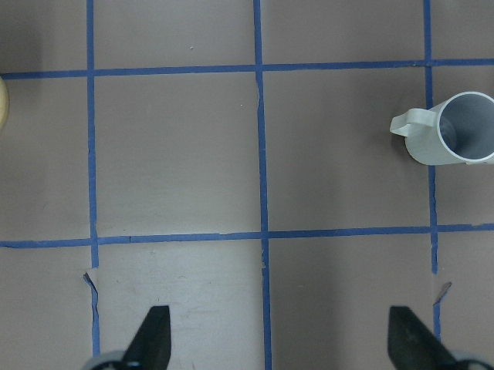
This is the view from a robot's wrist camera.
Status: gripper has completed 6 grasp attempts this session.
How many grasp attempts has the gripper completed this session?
The gripper has completed 6 grasp attempts this session.
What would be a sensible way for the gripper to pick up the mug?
Grip its handle or rim gently
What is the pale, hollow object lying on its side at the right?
A mug
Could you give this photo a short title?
Tabletop with blue grid lines
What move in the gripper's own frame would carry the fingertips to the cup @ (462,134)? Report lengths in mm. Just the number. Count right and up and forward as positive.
(+275, +91, +340)
